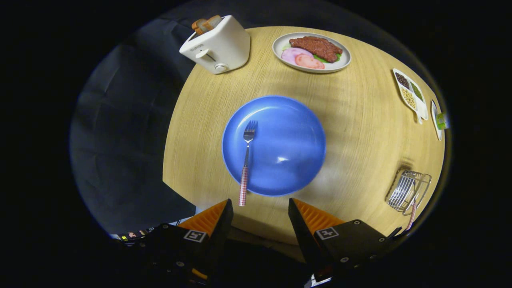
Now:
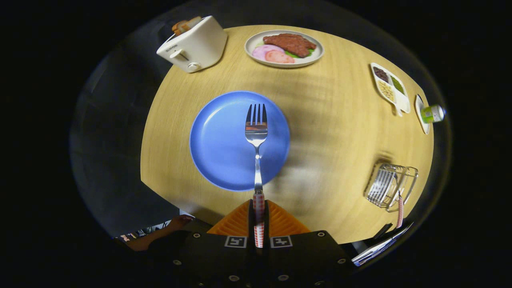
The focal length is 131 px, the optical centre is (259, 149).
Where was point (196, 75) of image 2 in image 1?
[223, 77]
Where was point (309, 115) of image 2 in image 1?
[342, 121]
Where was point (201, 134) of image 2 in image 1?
[234, 137]
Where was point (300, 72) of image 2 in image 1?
[331, 78]
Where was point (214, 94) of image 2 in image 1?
[245, 97]
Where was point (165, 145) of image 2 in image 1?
[191, 147]
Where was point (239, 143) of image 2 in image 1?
[274, 148]
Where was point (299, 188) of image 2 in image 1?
[329, 192]
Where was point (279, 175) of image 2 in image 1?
[312, 181]
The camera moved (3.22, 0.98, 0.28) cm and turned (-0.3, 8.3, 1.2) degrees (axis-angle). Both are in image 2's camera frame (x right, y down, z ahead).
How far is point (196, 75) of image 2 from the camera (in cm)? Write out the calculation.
Match in image 1: (223, 77)
Lens distortion: too large to triangulate
Depth ≈ 30.2 cm
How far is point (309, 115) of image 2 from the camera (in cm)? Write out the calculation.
Match in image 1: (342, 121)
Lens distortion: too large to triangulate
Depth ≈ 23.8 cm
